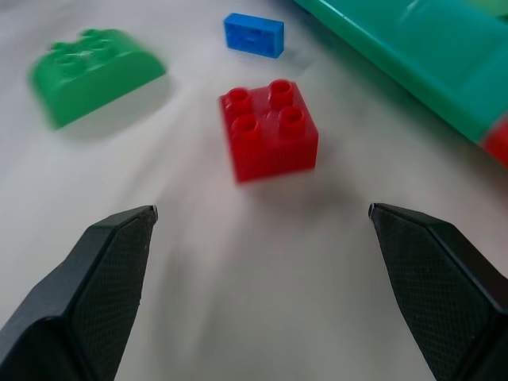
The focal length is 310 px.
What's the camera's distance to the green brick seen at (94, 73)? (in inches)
Roughly 5.8 in
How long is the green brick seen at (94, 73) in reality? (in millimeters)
Roughly 54 mm
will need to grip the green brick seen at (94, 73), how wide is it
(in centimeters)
Roughly 3.4 cm
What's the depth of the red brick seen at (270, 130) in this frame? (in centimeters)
Roughly 11.1 cm
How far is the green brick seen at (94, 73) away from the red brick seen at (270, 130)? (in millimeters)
Roughly 94 mm
